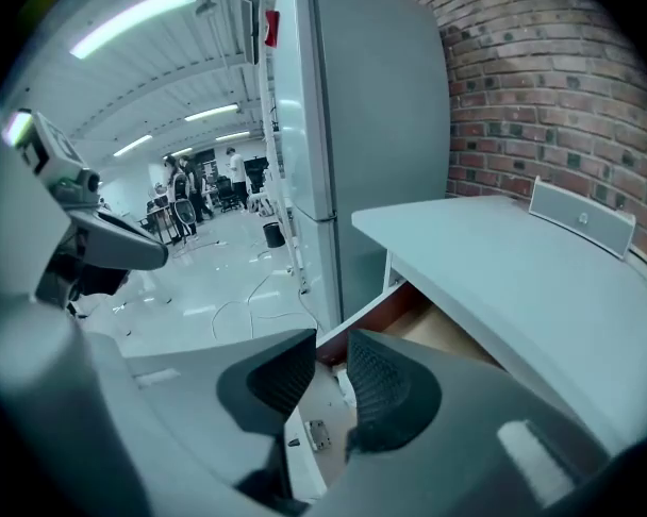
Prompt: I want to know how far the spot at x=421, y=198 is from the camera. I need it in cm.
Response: Around 47.5 cm

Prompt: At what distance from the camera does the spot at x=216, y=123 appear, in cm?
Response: Around 325.9 cm

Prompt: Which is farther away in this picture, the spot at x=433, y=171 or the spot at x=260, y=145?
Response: The spot at x=260, y=145

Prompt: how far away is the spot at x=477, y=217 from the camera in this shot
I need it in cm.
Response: Around 18.5 cm

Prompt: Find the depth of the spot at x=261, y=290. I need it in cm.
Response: Around 122.4 cm

